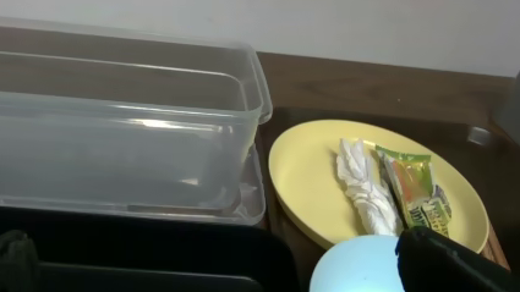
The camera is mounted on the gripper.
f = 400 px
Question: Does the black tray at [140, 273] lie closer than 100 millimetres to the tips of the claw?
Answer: No.

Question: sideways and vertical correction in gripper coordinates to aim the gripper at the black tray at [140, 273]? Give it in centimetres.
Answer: 5.0 centimetres to the left, 14.4 centimetres down.

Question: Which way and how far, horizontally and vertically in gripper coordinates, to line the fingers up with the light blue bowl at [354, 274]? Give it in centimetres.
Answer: 9.2 centimetres to the right, 13.8 centimetres down.

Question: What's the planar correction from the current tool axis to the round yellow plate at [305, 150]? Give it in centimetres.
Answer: 8.9 centimetres to the right, 13.7 centimetres down.

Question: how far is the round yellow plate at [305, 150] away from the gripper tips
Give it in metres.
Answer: 0.311 metres.

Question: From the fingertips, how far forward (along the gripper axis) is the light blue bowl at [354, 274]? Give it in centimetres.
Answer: 11.4 centimetres.

